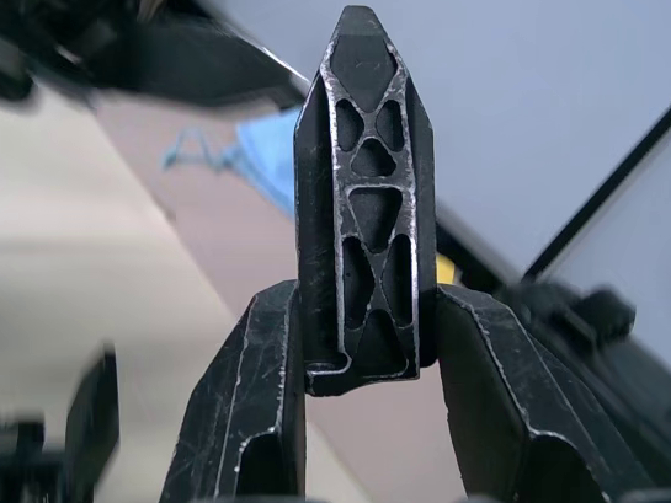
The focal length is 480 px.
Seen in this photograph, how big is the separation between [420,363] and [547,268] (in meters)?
0.77

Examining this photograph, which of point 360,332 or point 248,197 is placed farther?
point 248,197

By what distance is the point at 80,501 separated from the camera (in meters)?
0.16

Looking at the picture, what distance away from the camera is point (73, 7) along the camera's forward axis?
142 millimetres

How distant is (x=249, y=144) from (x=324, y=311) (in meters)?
0.59

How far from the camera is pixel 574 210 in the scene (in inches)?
29.68

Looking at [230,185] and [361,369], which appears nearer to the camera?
[361,369]

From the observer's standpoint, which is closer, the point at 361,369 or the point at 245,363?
the point at 245,363

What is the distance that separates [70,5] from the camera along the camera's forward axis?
14.1 cm

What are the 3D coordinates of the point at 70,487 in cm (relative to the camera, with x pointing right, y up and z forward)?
(-8.7, -7.8, 15.9)

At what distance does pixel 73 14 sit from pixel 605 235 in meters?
0.77

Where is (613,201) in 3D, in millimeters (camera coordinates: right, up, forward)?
(425, 77, 729)

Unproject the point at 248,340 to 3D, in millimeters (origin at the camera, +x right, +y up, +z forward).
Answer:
(-13, -13, 72)

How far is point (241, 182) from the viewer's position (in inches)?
24.07

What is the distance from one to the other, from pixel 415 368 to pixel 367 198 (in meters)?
0.03

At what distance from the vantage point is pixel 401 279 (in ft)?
0.30

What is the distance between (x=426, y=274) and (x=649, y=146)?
768mm

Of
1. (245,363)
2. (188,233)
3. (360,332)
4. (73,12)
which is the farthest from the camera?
(188,233)

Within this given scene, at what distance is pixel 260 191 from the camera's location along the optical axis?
2.035 feet

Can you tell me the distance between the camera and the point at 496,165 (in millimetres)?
815

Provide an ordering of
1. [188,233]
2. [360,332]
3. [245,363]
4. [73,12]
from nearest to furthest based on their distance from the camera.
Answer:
[245,363] → [360,332] → [73,12] → [188,233]

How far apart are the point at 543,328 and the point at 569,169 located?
40.3 cm

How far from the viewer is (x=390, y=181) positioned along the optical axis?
3.67 inches
